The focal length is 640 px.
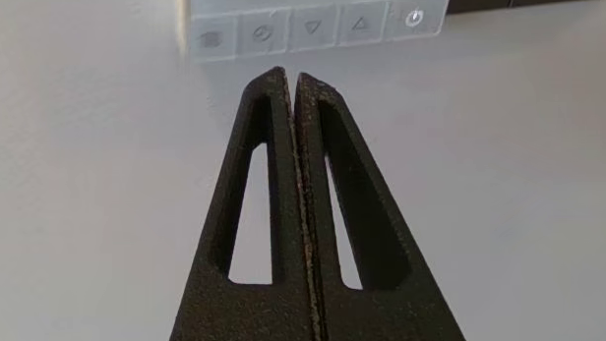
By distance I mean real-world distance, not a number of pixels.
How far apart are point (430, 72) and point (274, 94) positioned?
153 millimetres

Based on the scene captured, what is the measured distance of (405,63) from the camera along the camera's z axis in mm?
249

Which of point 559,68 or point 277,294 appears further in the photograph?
point 559,68

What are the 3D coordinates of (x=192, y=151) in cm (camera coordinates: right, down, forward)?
(-4.3, -0.7, 24.5)

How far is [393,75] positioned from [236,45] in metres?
0.076

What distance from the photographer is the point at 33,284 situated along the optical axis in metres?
0.257

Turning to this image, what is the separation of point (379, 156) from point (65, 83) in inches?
5.20

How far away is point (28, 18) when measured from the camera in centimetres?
18.7

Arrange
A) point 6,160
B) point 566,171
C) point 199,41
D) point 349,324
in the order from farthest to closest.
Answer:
point 566,171, point 6,160, point 199,41, point 349,324

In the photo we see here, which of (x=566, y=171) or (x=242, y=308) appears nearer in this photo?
(x=242, y=308)

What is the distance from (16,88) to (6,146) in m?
0.025

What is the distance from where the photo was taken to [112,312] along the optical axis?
11.16 inches

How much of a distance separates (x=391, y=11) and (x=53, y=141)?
0.126m

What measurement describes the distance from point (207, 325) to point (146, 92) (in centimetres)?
15.6

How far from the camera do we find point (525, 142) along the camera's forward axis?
30.6 cm

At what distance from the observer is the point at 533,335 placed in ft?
1.412

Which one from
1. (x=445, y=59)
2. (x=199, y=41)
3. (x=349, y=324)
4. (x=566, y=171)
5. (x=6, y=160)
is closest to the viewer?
(x=349, y=324)

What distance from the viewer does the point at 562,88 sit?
0.950 ft

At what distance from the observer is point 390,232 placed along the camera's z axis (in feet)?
0.312

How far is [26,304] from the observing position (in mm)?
261

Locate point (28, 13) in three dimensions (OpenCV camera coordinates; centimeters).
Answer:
(-8.5, -4.8, 18.6)

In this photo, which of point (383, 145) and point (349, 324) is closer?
point (349, 324)

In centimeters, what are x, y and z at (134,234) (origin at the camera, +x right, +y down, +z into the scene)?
(-7.0, 2.7, 26.3)
